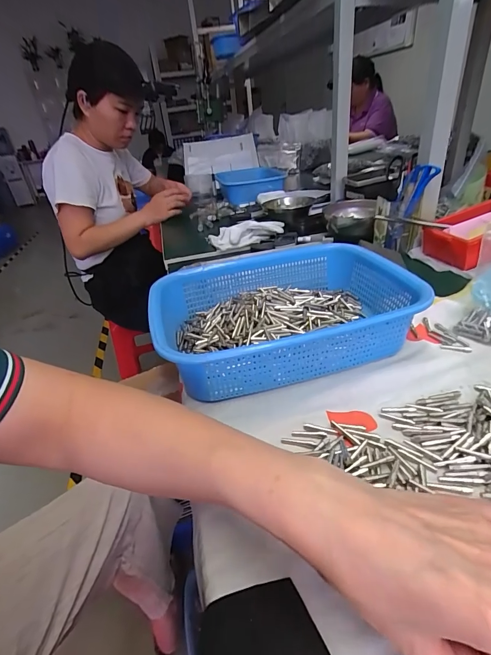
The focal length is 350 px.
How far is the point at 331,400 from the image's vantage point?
0.331 metres

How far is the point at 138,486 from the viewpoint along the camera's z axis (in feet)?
0.784

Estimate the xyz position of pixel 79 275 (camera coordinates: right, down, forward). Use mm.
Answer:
(-512, -160, 1064)

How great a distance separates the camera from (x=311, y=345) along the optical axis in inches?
12.72

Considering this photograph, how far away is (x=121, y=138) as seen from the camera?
905 mm

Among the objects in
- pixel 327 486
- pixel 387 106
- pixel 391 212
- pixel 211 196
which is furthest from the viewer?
pixel 387 106

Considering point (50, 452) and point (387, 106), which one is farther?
point (387, 106)

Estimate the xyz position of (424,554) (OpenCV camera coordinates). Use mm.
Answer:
(80, 101, 153)

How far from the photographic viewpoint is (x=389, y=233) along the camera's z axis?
23.12 inches

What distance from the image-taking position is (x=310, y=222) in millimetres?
780

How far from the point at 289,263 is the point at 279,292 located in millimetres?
50

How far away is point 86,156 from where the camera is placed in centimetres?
88.3

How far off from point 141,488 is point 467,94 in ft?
3.241

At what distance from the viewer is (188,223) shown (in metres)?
0.990

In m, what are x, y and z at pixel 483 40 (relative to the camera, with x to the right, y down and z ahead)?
(0.499, -0.600, 0.725)

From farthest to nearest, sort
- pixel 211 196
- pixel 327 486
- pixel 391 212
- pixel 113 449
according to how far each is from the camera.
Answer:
pixel 211 196 → pixel 391 212 → pixel 113 449 → pixel 327 486

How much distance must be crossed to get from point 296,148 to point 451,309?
1392mm

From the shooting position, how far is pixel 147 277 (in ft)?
3.714

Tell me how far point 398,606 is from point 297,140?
1.708m

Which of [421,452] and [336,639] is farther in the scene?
[421,452]

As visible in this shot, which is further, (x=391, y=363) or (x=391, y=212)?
(x=391, y=212)

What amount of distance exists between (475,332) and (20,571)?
621 mm

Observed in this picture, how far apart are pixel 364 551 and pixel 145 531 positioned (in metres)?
0.623
